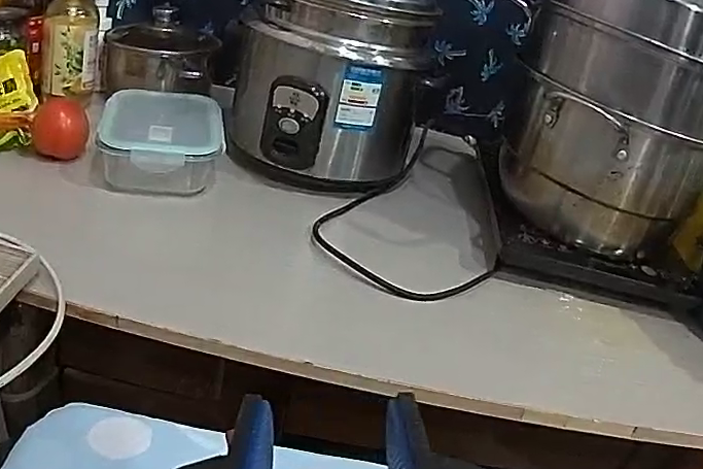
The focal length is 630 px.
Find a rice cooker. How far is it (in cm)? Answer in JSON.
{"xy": [335, 87], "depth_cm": 70.8}
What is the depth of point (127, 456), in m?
0.441
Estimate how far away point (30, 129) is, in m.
0.724
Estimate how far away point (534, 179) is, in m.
0.706
